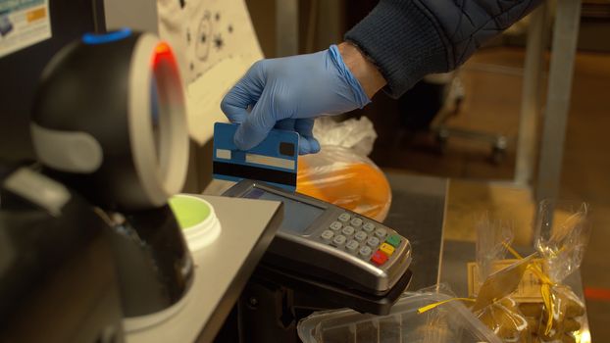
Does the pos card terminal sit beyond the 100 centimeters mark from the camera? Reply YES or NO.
NO.

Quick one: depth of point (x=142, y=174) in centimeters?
60.2

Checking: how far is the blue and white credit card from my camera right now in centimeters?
90.1

